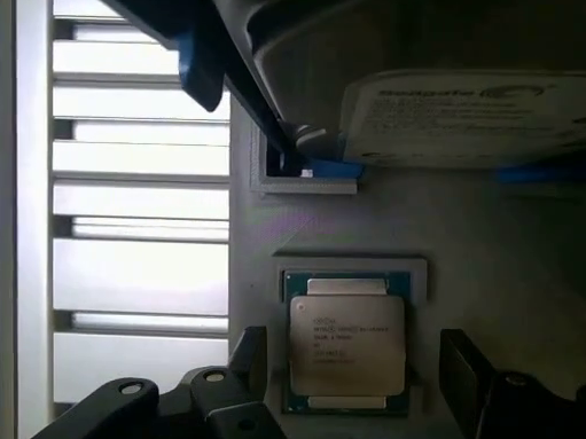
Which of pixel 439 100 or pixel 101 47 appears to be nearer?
pixel 439 100

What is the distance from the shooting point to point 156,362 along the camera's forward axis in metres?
0.19

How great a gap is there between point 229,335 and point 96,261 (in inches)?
2.51

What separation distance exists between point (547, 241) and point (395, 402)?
0.279 feet

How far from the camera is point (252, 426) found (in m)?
0.08

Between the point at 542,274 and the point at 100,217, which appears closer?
the point at 542,274

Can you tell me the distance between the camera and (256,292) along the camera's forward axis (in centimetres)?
17.9

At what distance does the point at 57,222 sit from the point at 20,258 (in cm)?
2.2

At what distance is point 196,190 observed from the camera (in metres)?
0.18

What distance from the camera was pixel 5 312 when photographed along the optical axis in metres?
0.20

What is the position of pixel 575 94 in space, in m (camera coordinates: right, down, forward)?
(0.037, -0.017, 0.057)

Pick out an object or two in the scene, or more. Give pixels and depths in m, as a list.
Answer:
- cpu (346,346): 0.164 m
- upright silver hard drive (510,115): 0.071 m

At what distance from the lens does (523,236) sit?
170 mm

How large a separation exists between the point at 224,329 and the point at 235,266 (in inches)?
1.14

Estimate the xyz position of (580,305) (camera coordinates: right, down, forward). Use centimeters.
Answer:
(11.2, 3.4, 16.9)

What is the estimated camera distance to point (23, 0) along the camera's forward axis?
186mm

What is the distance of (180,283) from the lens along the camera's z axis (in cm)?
18.9

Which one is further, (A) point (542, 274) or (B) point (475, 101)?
(A) point (542, 274)
